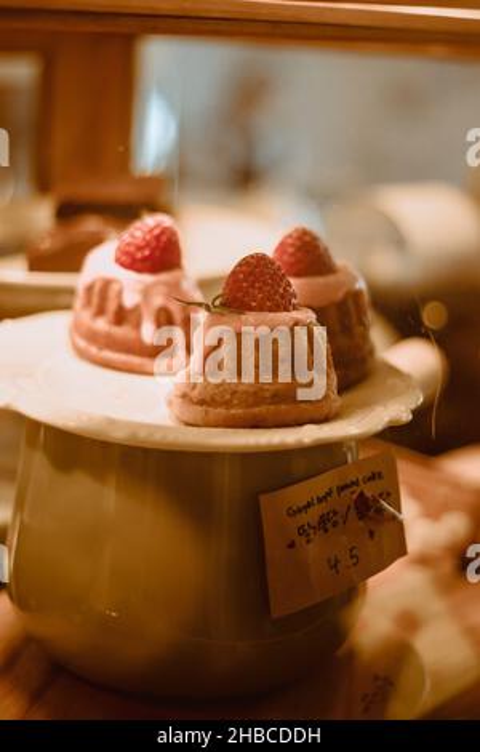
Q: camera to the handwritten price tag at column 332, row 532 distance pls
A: Close to 65.8 cm.
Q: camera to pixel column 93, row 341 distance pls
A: Close to 72.0 cm.
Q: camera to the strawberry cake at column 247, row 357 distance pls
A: Close to 63.8 cm.
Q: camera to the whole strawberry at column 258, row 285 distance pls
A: Close to 64.4 cm.
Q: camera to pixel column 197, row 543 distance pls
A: Close to 64.0 cm.
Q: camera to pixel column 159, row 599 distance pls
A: Close to 64.4 cm.
